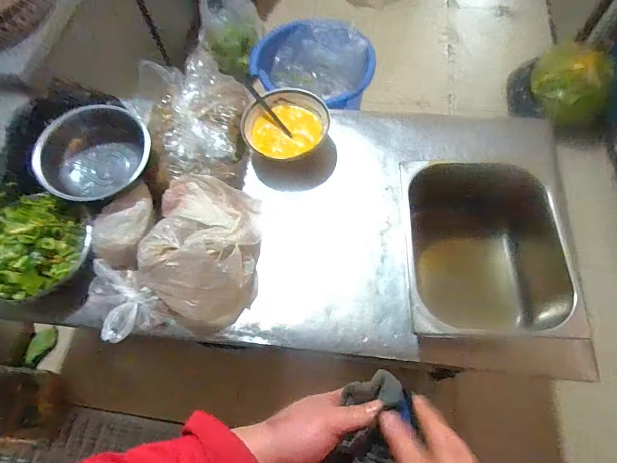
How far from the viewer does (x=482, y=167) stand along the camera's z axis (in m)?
0.754

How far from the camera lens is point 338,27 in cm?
147.4

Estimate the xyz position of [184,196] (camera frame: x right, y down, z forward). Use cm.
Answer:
(-25.7, -7.4, 79.4)

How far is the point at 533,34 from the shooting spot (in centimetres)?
209.0

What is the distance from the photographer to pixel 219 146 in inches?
31.12

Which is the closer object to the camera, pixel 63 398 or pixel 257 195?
pixel 257 195

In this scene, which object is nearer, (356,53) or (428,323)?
(428,323)

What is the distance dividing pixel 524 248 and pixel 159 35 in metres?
1.856

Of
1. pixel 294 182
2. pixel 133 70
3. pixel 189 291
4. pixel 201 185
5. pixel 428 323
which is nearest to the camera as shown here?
pixel 428 323

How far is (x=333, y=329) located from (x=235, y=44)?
5.827ft

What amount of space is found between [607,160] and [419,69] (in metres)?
0.964

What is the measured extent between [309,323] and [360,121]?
0.511 m

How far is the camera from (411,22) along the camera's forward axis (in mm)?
2000

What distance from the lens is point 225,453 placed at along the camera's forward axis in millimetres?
369

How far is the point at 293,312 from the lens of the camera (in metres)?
0.750

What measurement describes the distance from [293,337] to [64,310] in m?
1.224

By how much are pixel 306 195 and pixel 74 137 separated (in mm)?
520

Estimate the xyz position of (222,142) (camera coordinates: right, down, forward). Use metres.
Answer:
(-0.178, -0.184, 0.789)

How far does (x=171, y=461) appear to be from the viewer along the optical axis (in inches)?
14.25

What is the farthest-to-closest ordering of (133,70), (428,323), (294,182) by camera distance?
(133,70) → (294,182) → (428,323)

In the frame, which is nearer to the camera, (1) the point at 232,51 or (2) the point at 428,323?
(2) the point at 428,323

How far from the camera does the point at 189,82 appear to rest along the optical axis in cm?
87.7

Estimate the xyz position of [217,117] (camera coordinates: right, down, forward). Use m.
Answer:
(-0.205, -0.258, 0.862)
